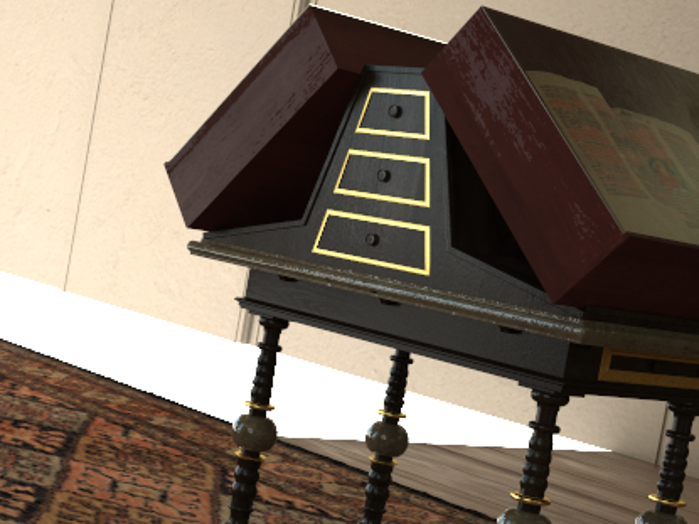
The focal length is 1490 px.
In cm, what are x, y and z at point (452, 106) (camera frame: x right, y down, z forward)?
(27, -42, 411)

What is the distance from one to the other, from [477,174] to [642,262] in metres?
0.68

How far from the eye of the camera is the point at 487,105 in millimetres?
4025

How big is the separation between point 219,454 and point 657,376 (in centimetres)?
382

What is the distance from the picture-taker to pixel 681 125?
4393 millimetres

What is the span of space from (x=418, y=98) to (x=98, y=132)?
12231mm

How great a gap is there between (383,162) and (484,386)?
7816 mm

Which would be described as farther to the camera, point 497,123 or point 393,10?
point 393,10

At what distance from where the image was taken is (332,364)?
1331cm

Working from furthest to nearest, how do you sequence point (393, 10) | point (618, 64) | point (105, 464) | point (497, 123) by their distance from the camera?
point (393, 10) > point (105, 464) > point (618, 64) > point (497, 123)

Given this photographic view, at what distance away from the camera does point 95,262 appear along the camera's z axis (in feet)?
52.4

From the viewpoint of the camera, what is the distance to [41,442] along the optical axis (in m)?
7.10

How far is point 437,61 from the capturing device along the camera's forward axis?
4172 millimetres

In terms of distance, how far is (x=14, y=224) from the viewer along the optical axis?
17407 millimetres

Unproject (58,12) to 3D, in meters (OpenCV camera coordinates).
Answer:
(-3.40, -2.92, 17.21)

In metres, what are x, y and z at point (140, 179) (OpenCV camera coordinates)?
(-2.19, -0.87, 15.53)

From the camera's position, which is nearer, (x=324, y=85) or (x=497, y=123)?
(x=497, y=123)

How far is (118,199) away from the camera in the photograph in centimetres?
1577

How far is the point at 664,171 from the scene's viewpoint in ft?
13.4

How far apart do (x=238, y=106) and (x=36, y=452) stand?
8.92ft

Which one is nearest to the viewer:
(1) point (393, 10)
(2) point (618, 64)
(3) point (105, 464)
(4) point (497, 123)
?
(4) point (497, 123)

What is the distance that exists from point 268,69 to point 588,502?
466cm

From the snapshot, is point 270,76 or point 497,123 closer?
point 497,123
